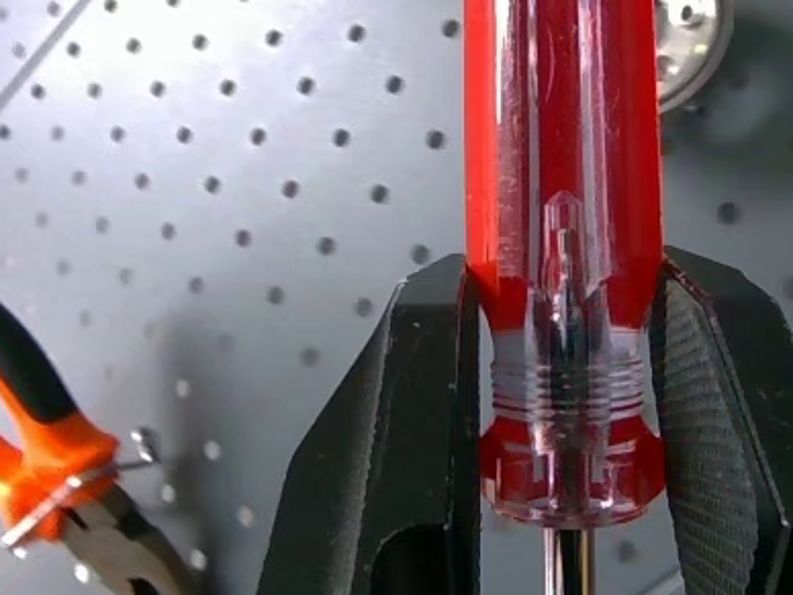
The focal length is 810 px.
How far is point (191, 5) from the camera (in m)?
0.287
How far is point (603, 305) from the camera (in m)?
0.091
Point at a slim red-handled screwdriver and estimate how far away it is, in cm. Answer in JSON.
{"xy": [565, 105], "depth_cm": 9.4}
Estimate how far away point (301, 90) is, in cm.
26.4
